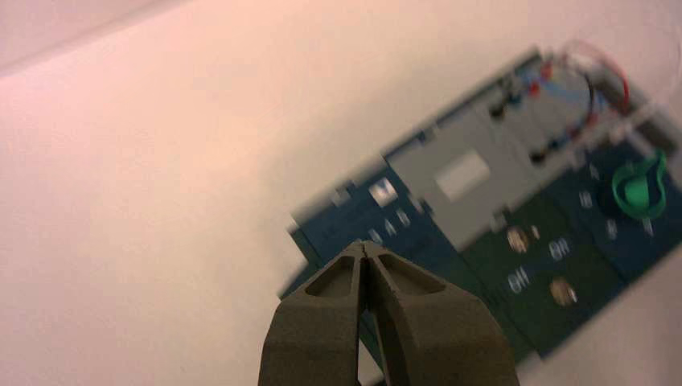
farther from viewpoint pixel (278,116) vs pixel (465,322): pixel (278,116)
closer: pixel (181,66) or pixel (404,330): pixel (404,330)
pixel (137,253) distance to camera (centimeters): 39.2
